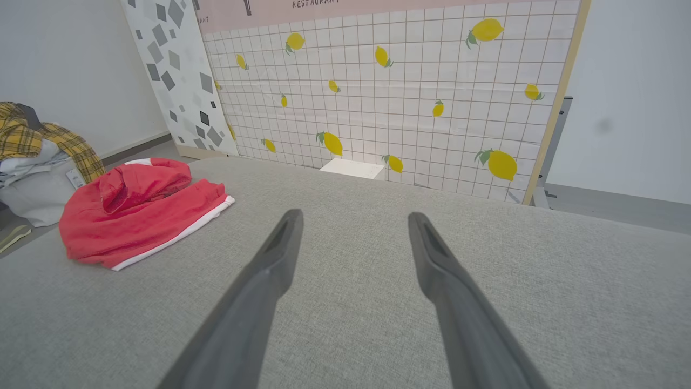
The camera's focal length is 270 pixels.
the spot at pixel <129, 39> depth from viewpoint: 1576 millimeters.
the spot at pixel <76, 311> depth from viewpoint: 257 millimeters.
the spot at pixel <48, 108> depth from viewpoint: 1329 millimeters.
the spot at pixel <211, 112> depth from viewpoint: 1268 millimeters.
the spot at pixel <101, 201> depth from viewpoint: 378 millimeters.
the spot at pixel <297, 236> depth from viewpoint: 98 millimeters.
